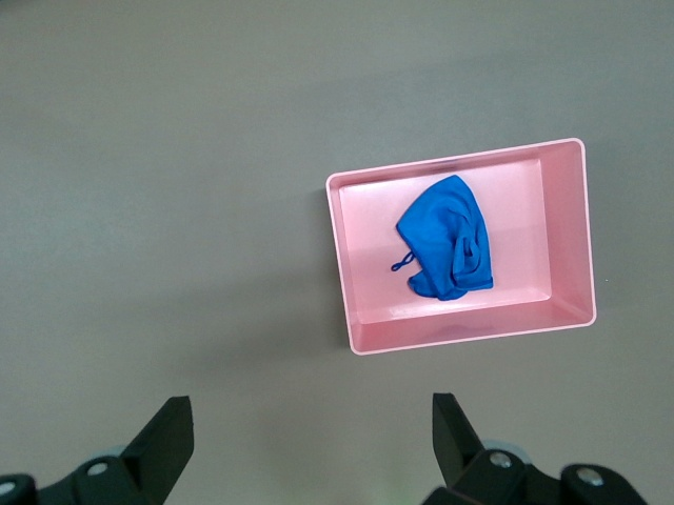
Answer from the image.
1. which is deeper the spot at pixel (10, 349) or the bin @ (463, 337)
The spot at pixel (10, 349) lies farther out.
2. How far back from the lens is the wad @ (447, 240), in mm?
The wad @ (447, 240) sits about 595 millimeters away.
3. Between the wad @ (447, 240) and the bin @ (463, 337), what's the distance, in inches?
That's roughly 5.5 inches.
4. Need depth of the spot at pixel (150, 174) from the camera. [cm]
Depth: 62.5 centimeters.
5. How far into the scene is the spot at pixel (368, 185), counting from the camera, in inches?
It's 24.2 inches away.
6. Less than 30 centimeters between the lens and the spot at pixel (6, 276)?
No.
